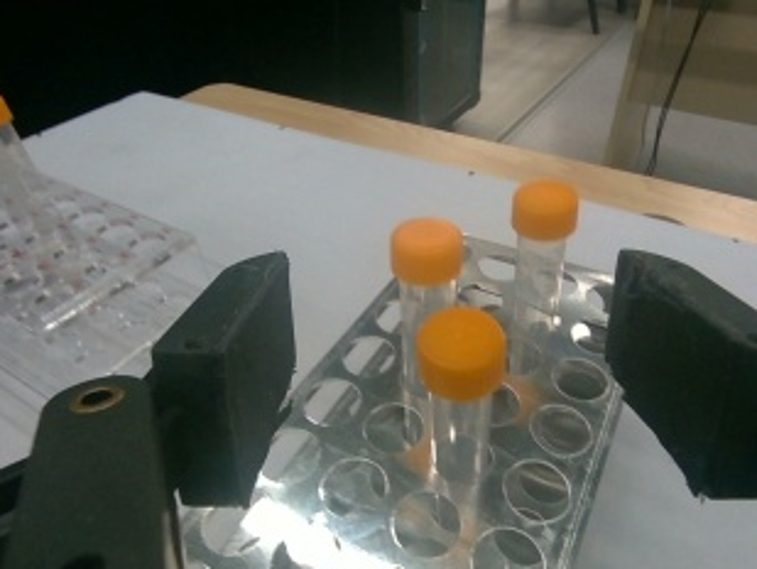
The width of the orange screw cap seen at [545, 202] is 20 millimeters.
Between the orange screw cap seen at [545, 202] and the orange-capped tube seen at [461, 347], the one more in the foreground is the orange-capped tube.
